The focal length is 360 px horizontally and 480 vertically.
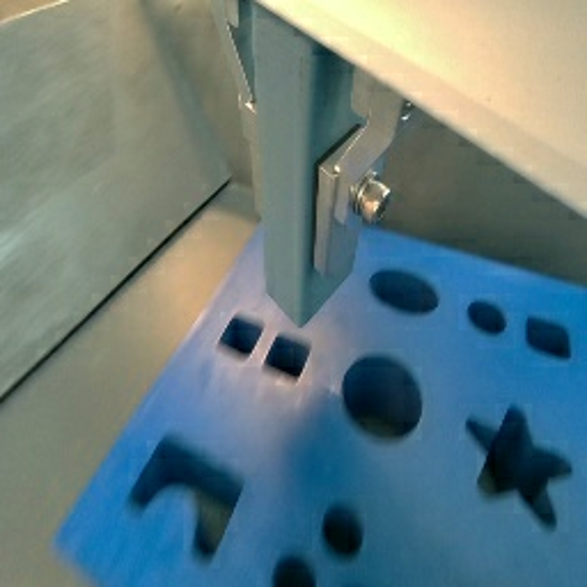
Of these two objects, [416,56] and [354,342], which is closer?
[416,56]

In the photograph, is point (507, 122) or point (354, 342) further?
point (354, 342)

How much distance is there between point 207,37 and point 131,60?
8.3 centimetres

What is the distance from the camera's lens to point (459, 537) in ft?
0.50

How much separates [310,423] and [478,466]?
81 millimetres

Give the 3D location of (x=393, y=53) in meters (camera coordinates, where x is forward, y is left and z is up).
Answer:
(0.072, -0.022, 0.037)

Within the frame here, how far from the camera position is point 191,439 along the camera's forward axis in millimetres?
187

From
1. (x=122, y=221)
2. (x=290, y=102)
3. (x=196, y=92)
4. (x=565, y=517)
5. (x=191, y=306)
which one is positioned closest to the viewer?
(x=290, y=102)

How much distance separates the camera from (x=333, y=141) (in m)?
0.12

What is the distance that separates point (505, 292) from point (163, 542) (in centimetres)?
22.5

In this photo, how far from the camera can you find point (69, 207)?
321 millimetres

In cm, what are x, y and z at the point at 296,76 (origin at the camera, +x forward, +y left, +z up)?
(10.2, -0.3, 4.7)

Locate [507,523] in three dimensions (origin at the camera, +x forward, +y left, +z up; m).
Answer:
(0.153, -0.096, -0.075)

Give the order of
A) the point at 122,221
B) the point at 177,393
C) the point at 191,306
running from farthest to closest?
the point at 122,221 → the point at 191,306 → the point at 177,393

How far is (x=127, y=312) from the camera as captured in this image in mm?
316

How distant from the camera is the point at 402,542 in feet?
0.50

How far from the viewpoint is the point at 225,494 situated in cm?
18.7

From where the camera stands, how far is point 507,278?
23.7 centimetres

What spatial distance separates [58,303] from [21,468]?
0.10 metres

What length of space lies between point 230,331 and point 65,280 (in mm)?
174

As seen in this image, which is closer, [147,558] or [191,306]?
[147,558]

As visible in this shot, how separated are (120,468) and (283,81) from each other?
159 millimetres

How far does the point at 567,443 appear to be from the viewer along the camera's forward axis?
17.2 centimetres
